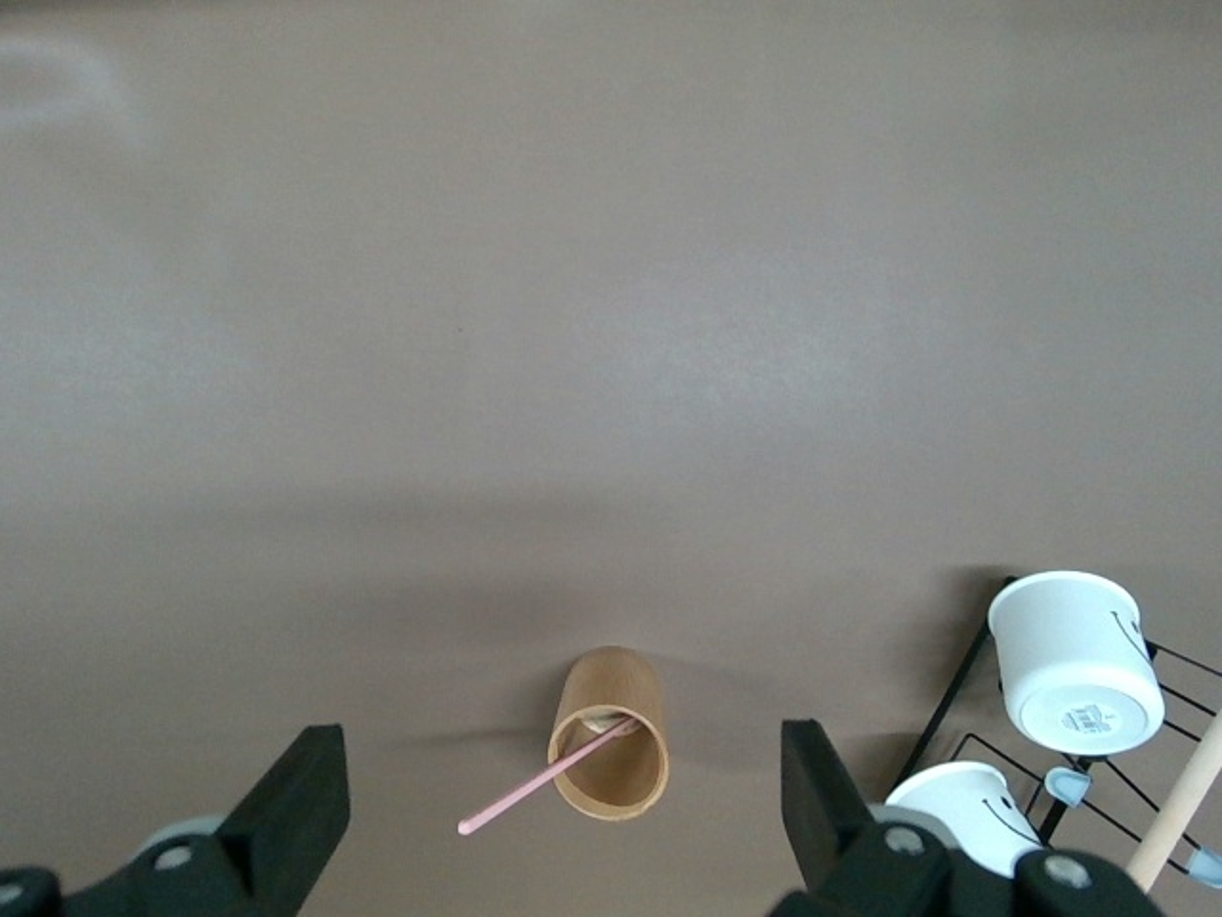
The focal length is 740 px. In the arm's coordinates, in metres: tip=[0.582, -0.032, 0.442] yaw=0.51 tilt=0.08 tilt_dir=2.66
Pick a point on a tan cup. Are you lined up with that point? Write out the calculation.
Tan cup: pixel (611, 736)
Going straight down, the gripper lands at: (621, 507)
Error right in the image ≈ -0.006 m
Error up in the image ≈ -0.156 m
Image right, in the arm's axes = (cos(yaw), sin(yaw)) = (cos(0.51), sin(0.51)) = (0.873, 0.488)
Image up, in the arm's axes = (-sin(yaw), cos(yaw)) = (-0.488, 0.873)
Move = error right × image right + error up × image up = -0.006 × (0.873, 0.488) + (-0.156) × (-0.488, 0.873) = (0.071, -0.139) m
Target = tip + move = (0.582, -0.032) + (0.071, -0.139) = (0.653, -0.171) m
Length of the move = √(0.071² + (-0.139)²) = 0.156 m
Lined up (within 0.02 m)? 0.156 ≥ 0.02, so no
